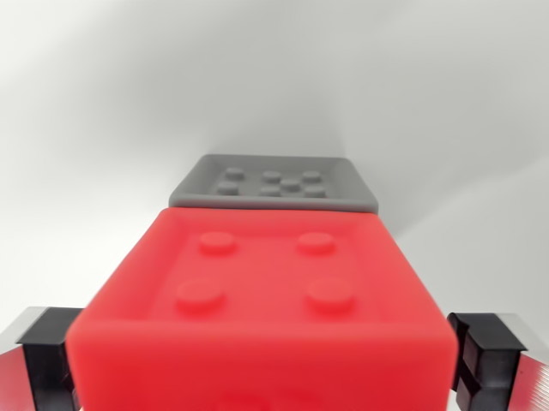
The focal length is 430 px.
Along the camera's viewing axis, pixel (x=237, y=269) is 7.8 centimetres out.
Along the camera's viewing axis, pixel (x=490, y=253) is 17.0 centimetres out.
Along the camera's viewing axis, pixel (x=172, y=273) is 7.6 centimetres out.
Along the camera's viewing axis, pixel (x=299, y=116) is 15.4 centimetres out.
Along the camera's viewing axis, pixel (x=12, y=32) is 14.5 centimetres out.
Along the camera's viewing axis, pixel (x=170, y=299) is 6.8 centimetres out.
